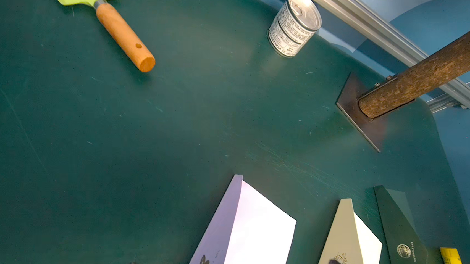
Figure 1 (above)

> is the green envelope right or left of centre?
Right
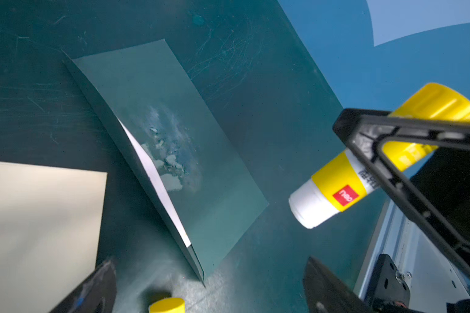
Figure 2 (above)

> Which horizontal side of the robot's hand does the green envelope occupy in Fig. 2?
Left
